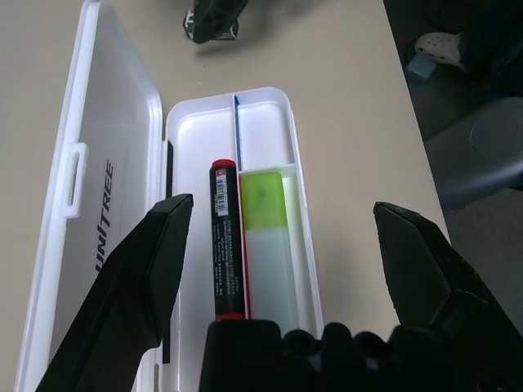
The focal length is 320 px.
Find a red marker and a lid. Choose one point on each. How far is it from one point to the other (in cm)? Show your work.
Red marker: at (225, 254), depth ≈ 18.4 cm
Lid: at (99, 205), depth ≈ 14.6 cm
Gap across the image ≈ 6.1 cm
Depth gap = 18.4 - 14.6 = 3.8 cm
Distance = √(gap across the image² + depth gap²) = √(6.1² + 3.8²) = 7.2 cm
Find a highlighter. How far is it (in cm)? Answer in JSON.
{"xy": [266, 246], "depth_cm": 18.6}
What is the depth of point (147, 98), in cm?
20.9
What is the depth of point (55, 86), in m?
0.278
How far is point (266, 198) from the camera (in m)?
0.196
